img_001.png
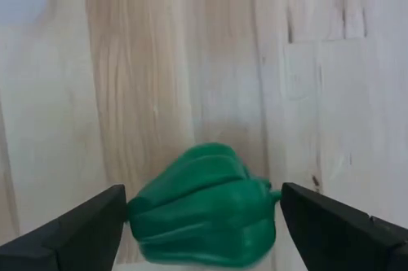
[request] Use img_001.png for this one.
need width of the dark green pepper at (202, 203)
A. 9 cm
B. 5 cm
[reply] B.
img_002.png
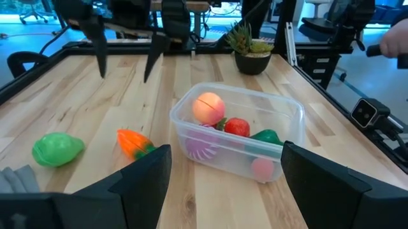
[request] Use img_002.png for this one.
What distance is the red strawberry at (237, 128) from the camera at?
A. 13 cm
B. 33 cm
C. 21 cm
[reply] B.
